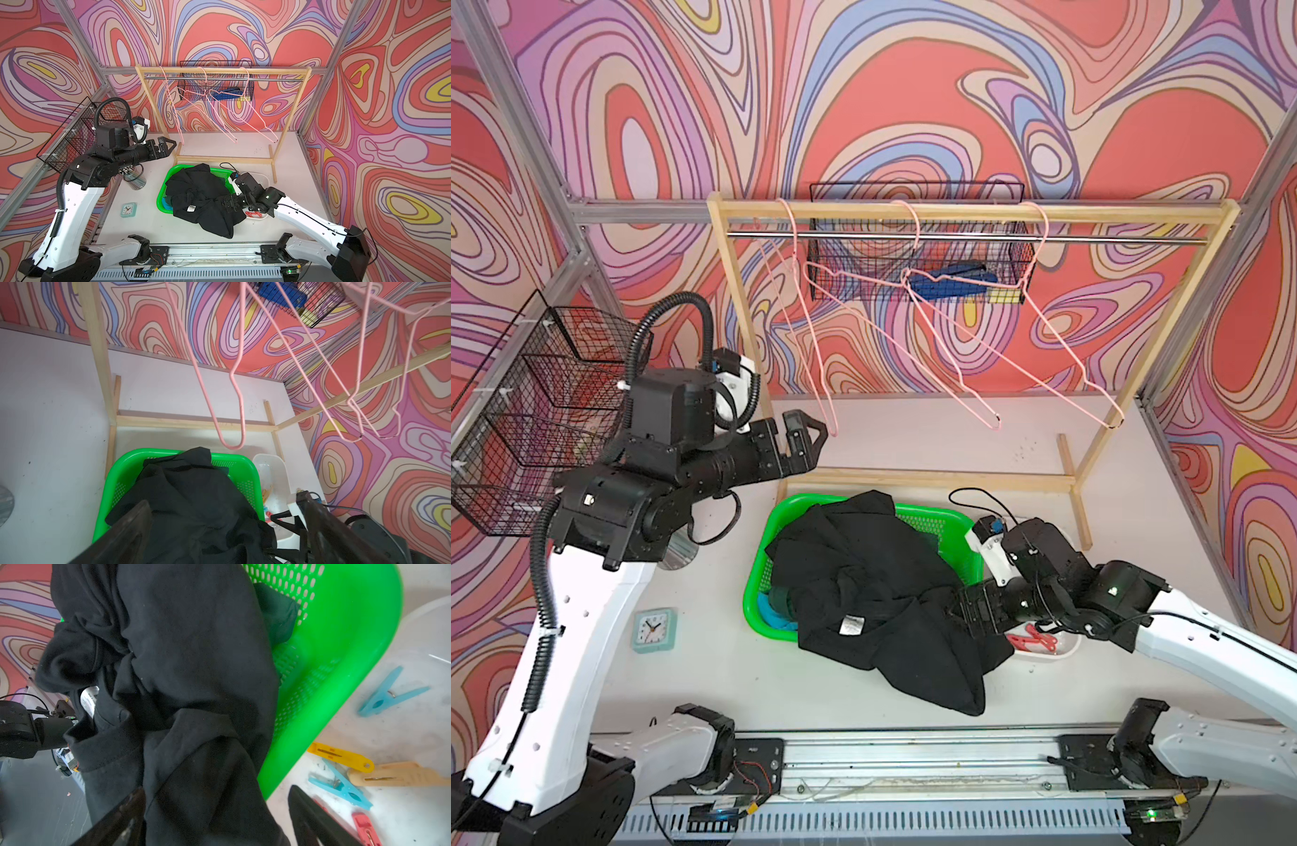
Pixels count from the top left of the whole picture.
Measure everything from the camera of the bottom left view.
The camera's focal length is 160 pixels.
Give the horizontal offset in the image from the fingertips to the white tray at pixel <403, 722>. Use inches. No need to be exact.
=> 8 to the right
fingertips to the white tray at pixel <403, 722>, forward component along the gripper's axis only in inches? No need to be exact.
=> 3
